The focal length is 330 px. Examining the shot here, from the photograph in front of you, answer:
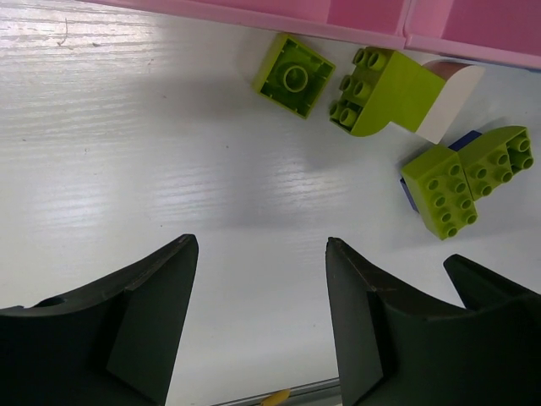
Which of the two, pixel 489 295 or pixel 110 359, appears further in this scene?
pixel 489 295

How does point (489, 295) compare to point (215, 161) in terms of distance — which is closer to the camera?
point (489, 295)

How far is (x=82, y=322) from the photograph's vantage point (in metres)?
0.062

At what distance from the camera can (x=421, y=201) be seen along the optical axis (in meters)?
0.227

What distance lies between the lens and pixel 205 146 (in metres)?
0.199

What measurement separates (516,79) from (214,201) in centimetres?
22.3

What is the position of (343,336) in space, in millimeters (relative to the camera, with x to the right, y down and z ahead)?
(24, 42, 107)

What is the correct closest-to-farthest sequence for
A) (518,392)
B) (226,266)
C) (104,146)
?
1. (518,392)
2. (104,146)
3. (226,266)

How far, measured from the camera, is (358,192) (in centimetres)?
24.0

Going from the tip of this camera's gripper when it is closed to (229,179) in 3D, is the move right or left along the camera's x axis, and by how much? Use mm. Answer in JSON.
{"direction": "left", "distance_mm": 20}

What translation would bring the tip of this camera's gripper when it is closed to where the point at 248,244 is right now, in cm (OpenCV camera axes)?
(-1.0, 1.1, 9.1)

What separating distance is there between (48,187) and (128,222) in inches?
1.90

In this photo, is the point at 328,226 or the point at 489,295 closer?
the point at 489,295

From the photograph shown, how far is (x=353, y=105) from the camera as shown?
19.2 centimetres

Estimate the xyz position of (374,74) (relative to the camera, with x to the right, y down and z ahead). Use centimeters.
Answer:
(5.6, -7.1, 17.7)

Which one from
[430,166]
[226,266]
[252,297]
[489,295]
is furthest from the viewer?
[252,297]

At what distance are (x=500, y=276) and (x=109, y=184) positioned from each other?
213 mm

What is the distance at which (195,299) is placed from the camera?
0.253 meters

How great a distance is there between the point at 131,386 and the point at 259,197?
0.152 m

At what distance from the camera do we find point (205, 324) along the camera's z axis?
0.267 metres

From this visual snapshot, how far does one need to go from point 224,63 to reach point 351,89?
0.239 ft

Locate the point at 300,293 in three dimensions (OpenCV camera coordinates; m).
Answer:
(0.025, 0.073, 0.275)

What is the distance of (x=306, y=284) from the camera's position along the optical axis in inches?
10.70

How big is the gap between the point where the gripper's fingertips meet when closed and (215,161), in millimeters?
76

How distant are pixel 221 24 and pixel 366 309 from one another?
15.7cm

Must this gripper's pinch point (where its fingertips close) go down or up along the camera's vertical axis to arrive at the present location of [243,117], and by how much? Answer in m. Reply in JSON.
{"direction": "up", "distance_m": 0.069}

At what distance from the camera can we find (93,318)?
0.065m
